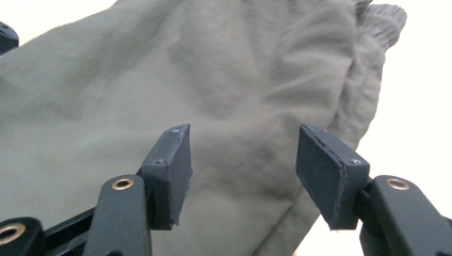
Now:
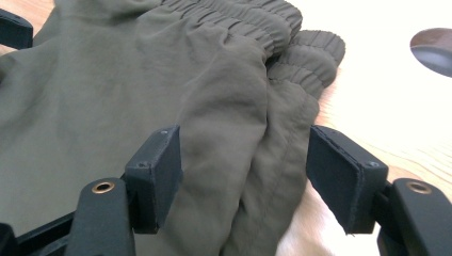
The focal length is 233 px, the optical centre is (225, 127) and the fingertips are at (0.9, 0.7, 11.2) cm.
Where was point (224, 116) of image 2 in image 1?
[319, 50]
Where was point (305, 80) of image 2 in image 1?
[376, 36]
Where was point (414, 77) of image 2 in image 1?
out of view
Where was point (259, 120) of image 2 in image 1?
[349, 53]
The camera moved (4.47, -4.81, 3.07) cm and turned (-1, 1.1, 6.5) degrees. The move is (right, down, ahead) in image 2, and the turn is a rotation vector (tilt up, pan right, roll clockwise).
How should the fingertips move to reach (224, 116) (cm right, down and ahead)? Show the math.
In image 1: (319, 50)
Lens distortion: small
With the camera's turn undone = (319, 50) rotated by (1, -1.1, -6.5) degrees = (305, 36)
Disparity in x = 305 - 224 = 81 px
Pixels from centre = 305 - 225 = 80 px
Depth = (focal length · move right - pixels from centre · move ahead) / disparity = (233 · 4.47 - 80 · 3.07) / 81 = (1041.51 - 245.6) / 81 = 795.91 / 81 = 9.8 cm
Right of the camera = (x - centre x) · depth / focal length = (224 - 225) · 9.8 / 233 = 0.0 cm
Down from the camera = (y - centre y) · depth / focal length = (116 - 127) · 9.8 / 233 = -0.5 cm
Offset = (right, down, depth) - fingertips = (0.0, -0.5, 9.8) - (0.9, 0.7, 11.2) = (-0.9, -1.2, -1.4) cm
Between the fingers? maybe
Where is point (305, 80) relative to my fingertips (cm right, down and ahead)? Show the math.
In image 1: (376, 36)
Lens distortion: small
With the camera's turn undone = (376, 36) rotated by (1, -1.1, -6.5) degrees = (359, 16)
Disparity in y = 16 - 80 = -64 px
Pixels from centre = 16 - 127 = -111 px
Depth = (focal length · move down - pixels from centre · move ahead) / disparity = (233 · (-4.81) - (-111) · 3.07) / (-64) = (-1120.73 - (-340.77)) / (-64) = -779.96 / (-64) = 12.2 cm
Right of the camera = (x - centre x) · depth / focal length = (305 - 225) · 12.2 / 233 = 4.2 cm
Down from the camera = (y - centre y) · depth / focal length = (80 - 127) · 12.2 / 233 = -2.5 cm
Offset = (right, down, depth) - fingertips = (4.2, -2.5, 12.2) - (0.9, 0.7, 11.2) = (3.3, -3.2, 1.0) cm
Between the fingers? no
